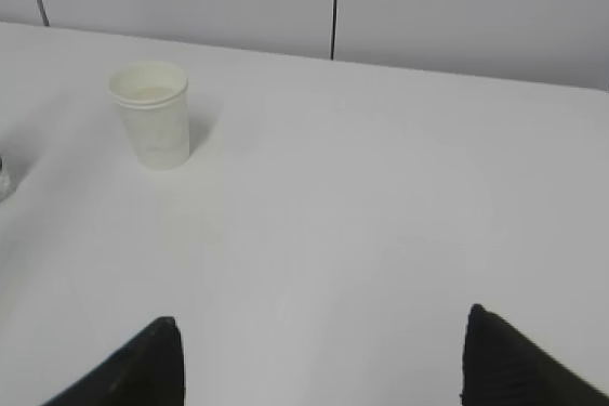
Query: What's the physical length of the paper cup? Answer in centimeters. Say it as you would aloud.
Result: ten centimetres
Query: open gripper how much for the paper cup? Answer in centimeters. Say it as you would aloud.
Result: six centimetres
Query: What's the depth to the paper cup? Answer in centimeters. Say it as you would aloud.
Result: forty-six centimetres
